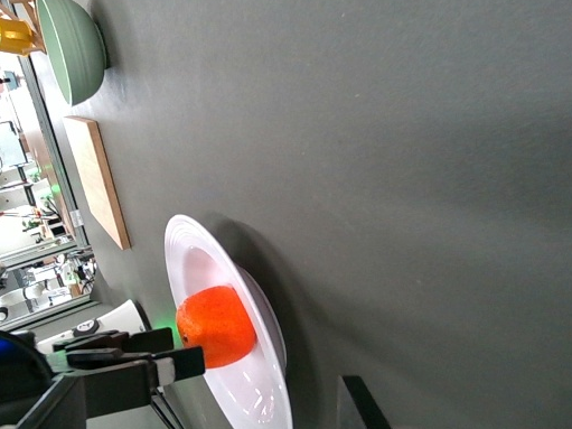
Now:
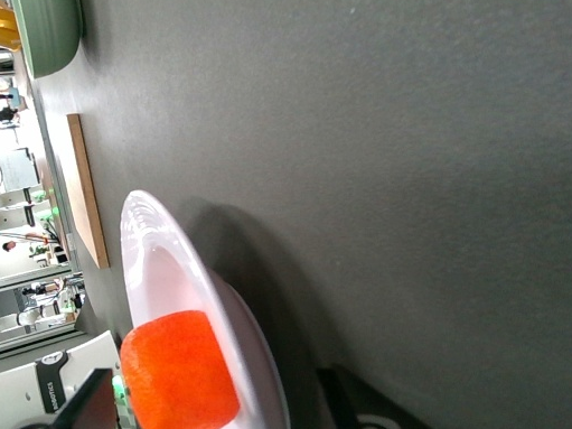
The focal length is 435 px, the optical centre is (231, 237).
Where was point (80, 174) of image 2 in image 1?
[100, 171]
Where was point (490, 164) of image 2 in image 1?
[354, 231]
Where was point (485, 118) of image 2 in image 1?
[351, 213]
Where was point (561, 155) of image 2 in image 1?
[372, 233]
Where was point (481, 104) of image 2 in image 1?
[349, 208]
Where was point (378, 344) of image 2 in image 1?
[323, 302]
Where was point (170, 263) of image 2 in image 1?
[202, 256]
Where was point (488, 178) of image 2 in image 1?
[354, 236]
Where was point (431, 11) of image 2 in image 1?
[330, 167]
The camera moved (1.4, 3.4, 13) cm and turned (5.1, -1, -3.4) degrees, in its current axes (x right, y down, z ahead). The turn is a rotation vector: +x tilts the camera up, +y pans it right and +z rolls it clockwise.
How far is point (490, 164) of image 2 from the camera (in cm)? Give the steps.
Match in image 1: (354, 231)
Lens distortion: small
Without the rotation = (354, 231) rotated by (-5.1, 1, 3.4) degrees = (362, 277)
Disparity in x = 362 - 490 = -128 px
Pixels from centre = 362 - 231 = 131 px
Depth = (focal length * move right - pixels from centre * move ahead) / disparity = (435 * 1.4 - 131 * 13) / (-128) = (609 - 1703) / (-128) = -1094 / (-128) = 8.5 cm
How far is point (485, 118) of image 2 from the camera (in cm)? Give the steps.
Match in image 1: (351, 213)
Lens distortion: small
Without the rotation = (351, 213) rotated by (-5.1, 1, 3.4) degrees = (359, 259)
Disparity in y = 259 - 118 = 141 px
Pixels from centre = 259 - 237 = 22 px
Depth = (focal length * move down - pixels from centre * move ahead) / disparity = (435 * 3.4 - 22 * 13) / 141 = (1479 - 286) / 141 = 1193 / 141 = 8.5 cm
